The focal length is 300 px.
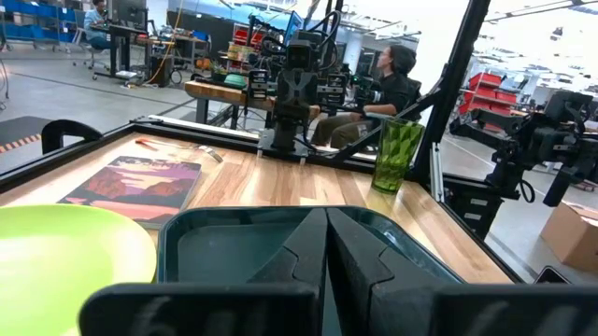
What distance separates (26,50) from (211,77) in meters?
5.69

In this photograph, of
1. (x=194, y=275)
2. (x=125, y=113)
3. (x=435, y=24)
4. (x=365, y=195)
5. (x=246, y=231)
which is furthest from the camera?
(x=435, y=24)

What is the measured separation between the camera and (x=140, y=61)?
17.659ft

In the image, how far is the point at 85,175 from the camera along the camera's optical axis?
0.48 meters

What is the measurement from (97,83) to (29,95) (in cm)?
127.8

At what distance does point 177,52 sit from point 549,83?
6006 millimetres

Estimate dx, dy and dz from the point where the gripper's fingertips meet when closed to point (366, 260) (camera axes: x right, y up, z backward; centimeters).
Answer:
(0.5, -0.1, 4.2)

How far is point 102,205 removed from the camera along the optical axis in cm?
41.0

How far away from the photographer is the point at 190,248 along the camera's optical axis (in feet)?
1.21

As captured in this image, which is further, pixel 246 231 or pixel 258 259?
pixel 246 231

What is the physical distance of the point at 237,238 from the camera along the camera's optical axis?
1.350 feet

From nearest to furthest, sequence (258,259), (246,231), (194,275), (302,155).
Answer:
(194,275), (258,259), (246,231), (302,155)

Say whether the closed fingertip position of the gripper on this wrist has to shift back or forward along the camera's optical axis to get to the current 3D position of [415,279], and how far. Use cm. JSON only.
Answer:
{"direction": "back", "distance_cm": 5.0}

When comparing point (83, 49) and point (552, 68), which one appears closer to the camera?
point (552, 68)

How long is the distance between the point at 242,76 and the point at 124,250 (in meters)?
1.82

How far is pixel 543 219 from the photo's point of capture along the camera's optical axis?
3.21 metres

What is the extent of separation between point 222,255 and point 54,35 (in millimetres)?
6470

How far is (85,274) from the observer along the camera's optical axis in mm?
302

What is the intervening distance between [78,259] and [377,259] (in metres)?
0.36

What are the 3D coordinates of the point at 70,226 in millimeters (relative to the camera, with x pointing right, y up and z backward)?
(-278, -68, -361)

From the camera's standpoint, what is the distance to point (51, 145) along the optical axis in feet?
1.88

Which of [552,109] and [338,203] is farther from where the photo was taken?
[552,109]

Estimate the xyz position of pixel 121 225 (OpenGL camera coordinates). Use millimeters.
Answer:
(-217, -66, -362)

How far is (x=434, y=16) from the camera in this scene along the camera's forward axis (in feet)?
14.75

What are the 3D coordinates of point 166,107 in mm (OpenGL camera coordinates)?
(-1828, 854, -4103)

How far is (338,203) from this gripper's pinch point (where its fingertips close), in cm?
47.7

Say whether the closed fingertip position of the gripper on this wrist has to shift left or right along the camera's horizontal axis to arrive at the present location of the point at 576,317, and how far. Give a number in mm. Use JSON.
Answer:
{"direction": "right", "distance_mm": 24}
